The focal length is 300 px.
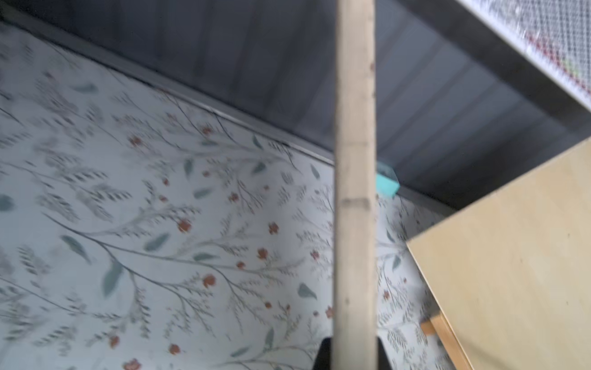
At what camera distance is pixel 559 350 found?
349 mm

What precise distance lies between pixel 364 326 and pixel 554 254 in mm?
441

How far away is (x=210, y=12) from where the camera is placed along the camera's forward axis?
42.0 centimetres

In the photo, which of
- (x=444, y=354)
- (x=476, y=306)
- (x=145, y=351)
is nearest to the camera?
(x=145, y=351)

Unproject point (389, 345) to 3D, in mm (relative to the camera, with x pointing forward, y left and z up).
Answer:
(448, -147, -231)

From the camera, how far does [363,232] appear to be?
0.210 feet

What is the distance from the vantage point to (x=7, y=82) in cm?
42.5

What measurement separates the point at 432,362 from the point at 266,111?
0.48 metres

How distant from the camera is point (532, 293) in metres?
0.37

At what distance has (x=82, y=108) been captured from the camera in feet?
1.45

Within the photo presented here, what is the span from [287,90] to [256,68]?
0.182 ft

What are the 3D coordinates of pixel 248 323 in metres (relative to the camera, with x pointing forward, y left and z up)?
(0.397, 0.054, -0.161)

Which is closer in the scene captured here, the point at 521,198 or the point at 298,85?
the point at 521,198

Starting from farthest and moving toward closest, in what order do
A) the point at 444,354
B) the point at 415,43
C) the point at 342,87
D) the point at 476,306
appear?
the point at 444,354
the point at 476,306
the point at 415,43
the point at 342,87

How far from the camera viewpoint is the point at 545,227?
0.35 meters

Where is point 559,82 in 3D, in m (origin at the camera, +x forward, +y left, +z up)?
(0.245, -0.250, 0.091)

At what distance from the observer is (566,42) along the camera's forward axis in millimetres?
264

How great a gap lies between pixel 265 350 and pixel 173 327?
11.0 centimetres

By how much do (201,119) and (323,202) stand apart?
0.23m

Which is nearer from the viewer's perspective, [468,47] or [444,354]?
[468,47]

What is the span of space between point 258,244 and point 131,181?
17.4 cm

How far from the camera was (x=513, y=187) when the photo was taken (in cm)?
37.6
